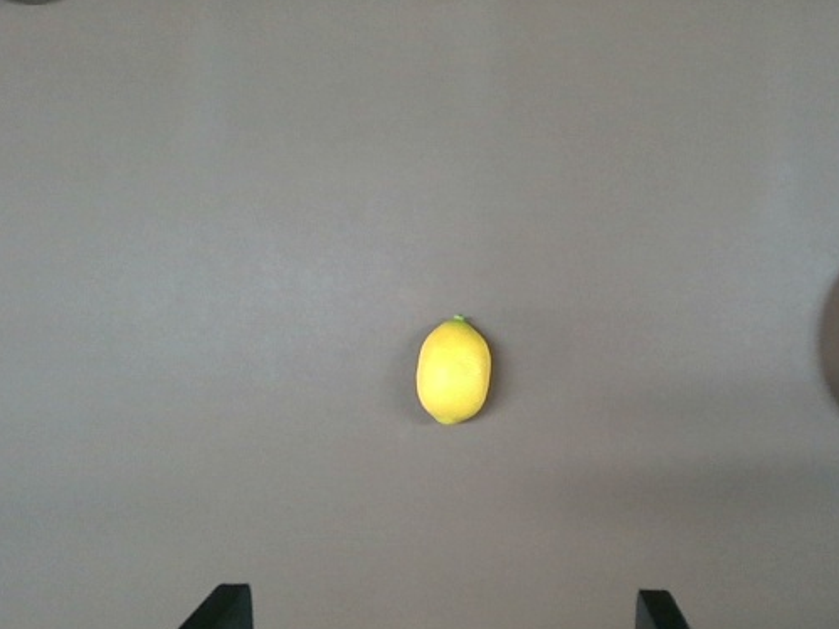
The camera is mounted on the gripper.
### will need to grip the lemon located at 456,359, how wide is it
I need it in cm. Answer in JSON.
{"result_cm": 6.0}

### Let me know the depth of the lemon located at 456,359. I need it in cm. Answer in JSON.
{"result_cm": 53.6}

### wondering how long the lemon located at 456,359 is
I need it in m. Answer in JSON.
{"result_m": 0.090}

